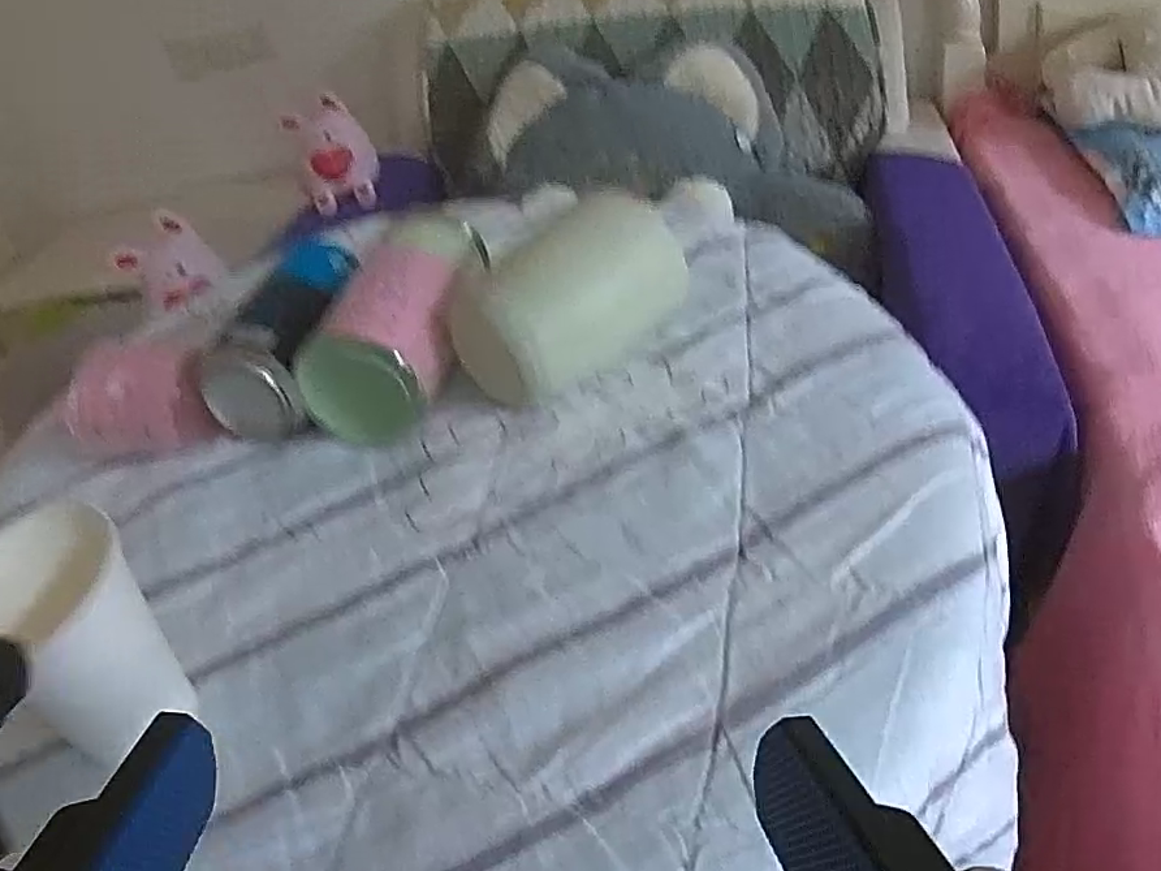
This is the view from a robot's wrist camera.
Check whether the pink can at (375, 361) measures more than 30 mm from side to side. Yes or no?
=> yes
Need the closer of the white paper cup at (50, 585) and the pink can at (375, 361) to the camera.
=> white paper cup
